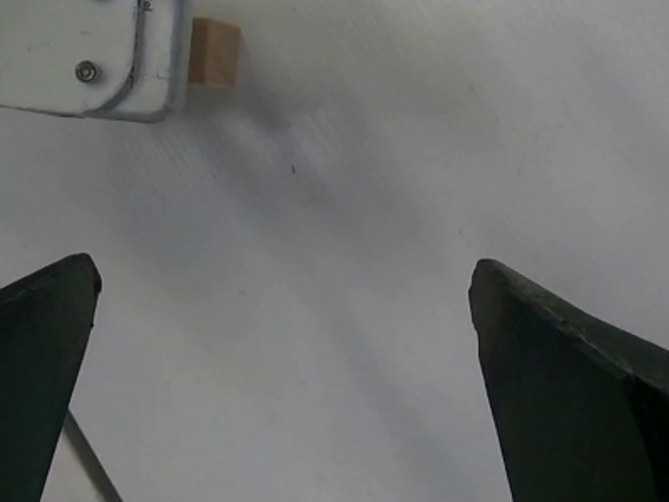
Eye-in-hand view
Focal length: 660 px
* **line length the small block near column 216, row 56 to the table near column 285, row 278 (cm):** 11
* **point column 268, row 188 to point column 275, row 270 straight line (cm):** 4
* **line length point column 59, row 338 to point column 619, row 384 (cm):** 10
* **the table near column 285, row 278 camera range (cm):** 32
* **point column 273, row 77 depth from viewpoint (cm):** 31
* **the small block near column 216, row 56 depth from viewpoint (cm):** 29
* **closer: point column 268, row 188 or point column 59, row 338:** point column 59, row 338
